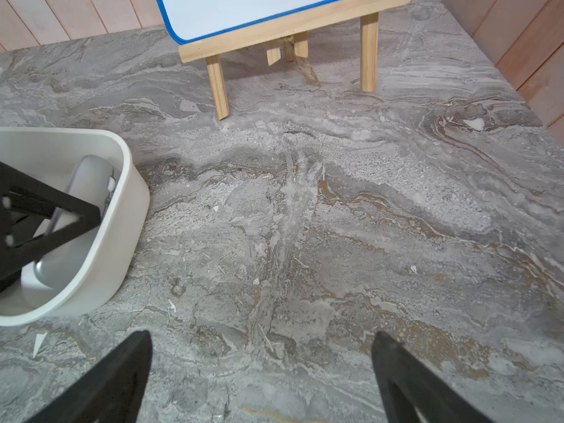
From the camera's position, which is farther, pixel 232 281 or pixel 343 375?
pixel 232 281

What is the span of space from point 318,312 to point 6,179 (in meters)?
0.242

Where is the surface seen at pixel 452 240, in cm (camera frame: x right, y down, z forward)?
(16.0, 2.5, 24.1)

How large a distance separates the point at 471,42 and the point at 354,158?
269 mm

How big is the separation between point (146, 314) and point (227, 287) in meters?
0.078

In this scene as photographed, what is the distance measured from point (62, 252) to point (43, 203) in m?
0.043

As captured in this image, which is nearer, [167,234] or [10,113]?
[167,234]

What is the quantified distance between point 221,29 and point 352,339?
305mm

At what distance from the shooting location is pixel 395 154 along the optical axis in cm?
28.4

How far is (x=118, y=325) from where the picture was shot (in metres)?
0.206

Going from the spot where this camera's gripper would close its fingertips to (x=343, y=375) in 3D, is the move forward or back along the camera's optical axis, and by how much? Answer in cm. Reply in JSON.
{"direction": "forward", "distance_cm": 9.9}

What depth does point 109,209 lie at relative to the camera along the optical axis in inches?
7.13

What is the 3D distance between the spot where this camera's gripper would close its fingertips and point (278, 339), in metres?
0.120

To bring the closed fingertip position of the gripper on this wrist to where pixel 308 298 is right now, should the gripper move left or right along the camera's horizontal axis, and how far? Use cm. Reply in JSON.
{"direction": "right", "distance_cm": 3.1}

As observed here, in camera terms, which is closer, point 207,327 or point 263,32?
point 207,327

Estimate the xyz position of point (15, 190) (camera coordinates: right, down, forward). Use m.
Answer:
(-0.179, -0.013, 0.142)

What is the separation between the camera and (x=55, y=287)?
190mm

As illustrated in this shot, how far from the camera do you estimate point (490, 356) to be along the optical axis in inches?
7.92

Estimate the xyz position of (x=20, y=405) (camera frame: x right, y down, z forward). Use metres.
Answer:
(-0.219, 0.153, 0.180)

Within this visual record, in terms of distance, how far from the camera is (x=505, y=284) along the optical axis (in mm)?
224

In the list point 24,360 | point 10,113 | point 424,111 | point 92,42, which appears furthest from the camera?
point 92,42

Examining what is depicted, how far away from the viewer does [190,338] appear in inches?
7.99

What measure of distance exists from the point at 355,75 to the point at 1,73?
610 mm

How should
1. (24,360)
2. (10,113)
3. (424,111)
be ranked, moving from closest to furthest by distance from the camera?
(24,360) → (424,111) → (10,113)

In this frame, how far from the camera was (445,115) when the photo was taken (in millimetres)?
308

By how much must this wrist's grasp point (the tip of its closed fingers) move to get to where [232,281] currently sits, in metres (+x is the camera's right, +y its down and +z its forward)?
(-0.041, 0.013, 0.128)

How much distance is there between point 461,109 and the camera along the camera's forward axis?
312mm
